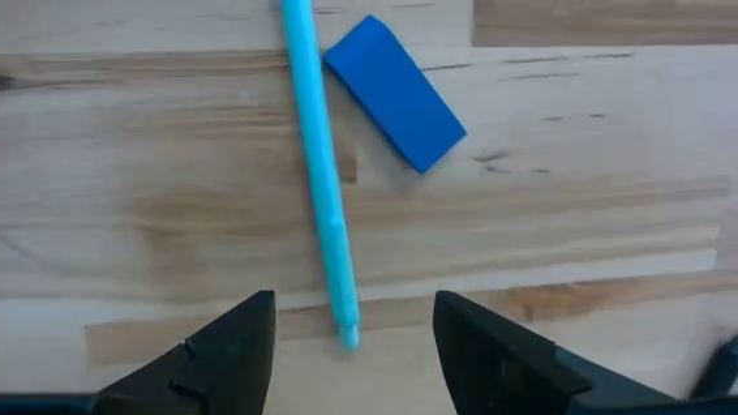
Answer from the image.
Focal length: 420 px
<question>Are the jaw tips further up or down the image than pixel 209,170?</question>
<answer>down</answer>
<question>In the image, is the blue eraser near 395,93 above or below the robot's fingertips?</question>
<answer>above</answer>
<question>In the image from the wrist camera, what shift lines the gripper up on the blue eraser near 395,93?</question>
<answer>right by 13 millimeters, up by 53 millimeters</answer>
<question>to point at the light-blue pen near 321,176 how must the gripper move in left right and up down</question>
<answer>left by 11 millimeters, up by 27 millimeters</answer>
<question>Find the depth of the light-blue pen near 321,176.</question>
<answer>approximately 141 millimeters</answer>
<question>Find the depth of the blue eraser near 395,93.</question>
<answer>approximately 138 millimeters</answer>
